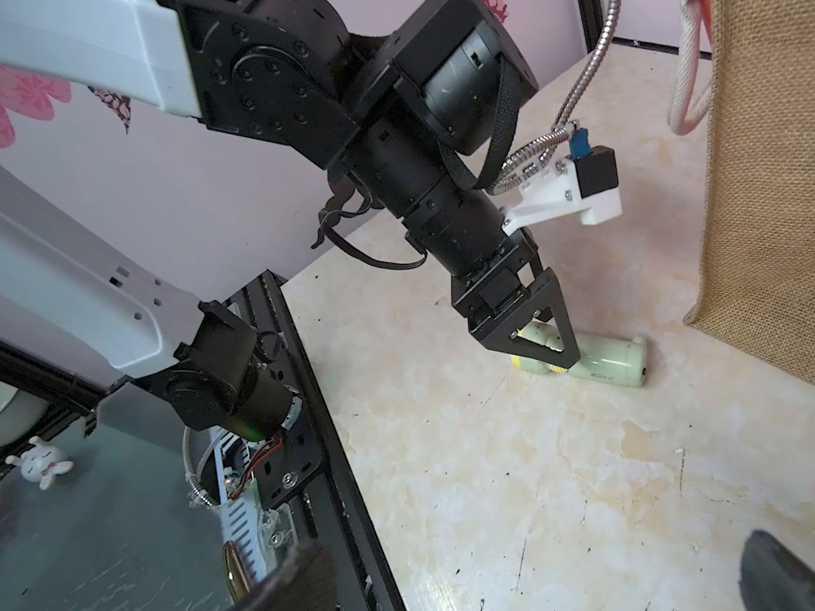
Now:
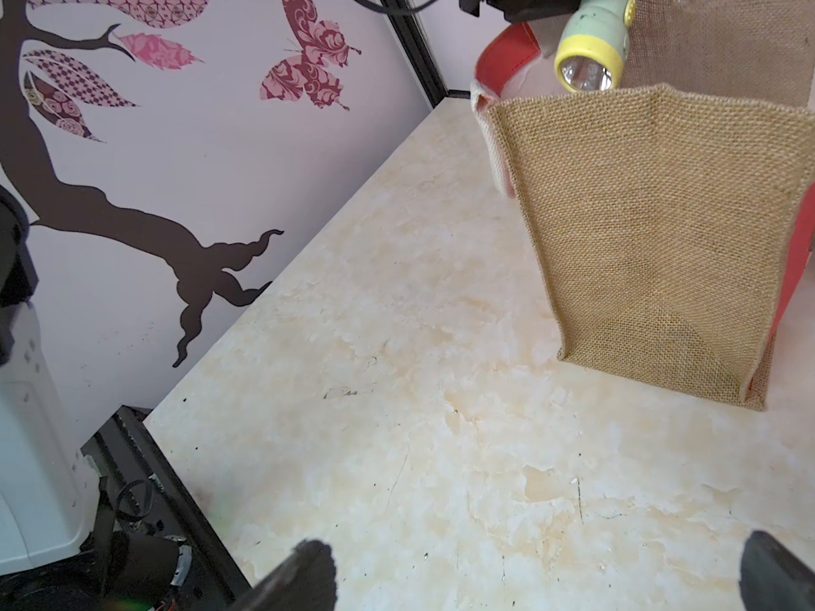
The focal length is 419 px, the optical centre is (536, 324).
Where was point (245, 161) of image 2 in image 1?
hidden
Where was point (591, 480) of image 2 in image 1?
[697, 456]
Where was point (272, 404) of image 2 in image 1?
[390, 299]
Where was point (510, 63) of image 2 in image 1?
out of view
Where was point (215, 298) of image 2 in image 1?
[357, 194]
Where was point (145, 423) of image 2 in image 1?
[281, 288]
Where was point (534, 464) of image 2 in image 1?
[636, 422]
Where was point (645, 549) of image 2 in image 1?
hidden
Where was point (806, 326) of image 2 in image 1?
out of view
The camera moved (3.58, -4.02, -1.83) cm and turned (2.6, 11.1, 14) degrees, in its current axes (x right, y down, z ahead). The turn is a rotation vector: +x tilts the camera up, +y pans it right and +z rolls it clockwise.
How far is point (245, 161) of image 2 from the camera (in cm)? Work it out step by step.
In image 1: hidden, so can't triangulate
Depth ≈ 64.2 cm
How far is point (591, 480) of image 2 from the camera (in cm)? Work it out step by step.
In image 1: (697, 456)
Lens distortion: small, but non-square pixels can throw off triangulation
Depth ≈ 36.1 cm
